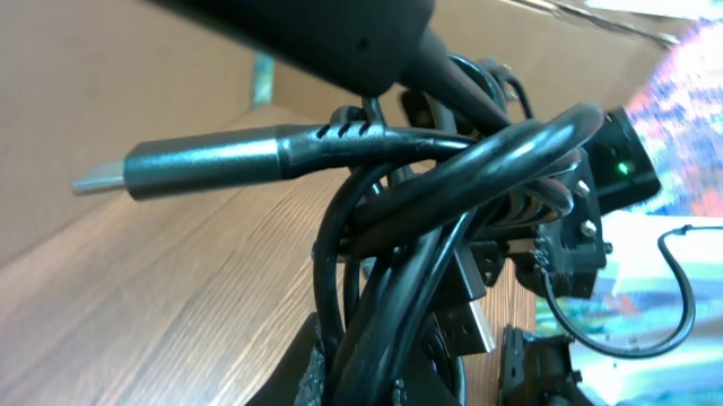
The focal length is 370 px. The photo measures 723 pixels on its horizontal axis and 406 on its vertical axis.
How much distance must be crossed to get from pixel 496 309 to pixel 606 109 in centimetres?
48.0

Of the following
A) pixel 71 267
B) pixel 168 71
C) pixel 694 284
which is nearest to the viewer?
pixel 694 284

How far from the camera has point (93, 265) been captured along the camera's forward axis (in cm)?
56.7

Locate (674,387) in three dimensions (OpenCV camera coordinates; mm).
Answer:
(301, 178, 351)

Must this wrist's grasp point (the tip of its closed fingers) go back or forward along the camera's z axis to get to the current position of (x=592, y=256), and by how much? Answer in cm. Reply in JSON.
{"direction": "forward", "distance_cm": 9.8}

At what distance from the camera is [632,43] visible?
68.7 cm

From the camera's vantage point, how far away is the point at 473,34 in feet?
2.533

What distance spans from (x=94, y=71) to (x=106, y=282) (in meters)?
0.321

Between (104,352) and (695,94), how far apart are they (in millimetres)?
1086

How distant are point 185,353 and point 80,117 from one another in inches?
15.51

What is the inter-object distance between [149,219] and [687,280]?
741 mm

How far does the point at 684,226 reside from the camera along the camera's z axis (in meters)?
0.306

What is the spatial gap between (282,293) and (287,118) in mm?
569

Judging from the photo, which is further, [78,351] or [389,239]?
[78,351]

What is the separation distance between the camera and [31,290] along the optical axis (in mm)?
518

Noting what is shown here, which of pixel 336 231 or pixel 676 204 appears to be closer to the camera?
pixel 336 231

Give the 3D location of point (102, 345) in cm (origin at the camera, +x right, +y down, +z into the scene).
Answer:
(-34.8, 19.1, 48.6)

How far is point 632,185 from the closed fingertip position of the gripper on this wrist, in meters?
0.252

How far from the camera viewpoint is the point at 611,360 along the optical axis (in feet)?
1.285

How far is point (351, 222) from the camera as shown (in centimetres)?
8.0

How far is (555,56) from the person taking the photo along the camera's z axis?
0.743 meters

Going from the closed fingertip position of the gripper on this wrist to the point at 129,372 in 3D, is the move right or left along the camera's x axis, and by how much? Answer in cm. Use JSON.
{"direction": "left", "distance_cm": 30.0}

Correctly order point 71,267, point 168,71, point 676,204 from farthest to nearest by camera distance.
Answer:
point 676,204
point 168,71
point 71,267

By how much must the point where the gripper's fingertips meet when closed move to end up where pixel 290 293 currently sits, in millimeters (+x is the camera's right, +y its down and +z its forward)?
(-118, 116, 514)

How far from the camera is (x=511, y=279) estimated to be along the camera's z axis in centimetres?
74.8

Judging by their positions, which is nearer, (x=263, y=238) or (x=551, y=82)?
(x=263, y=238)

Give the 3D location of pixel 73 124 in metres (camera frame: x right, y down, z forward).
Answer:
(-0.442, -0.121, 0.556)
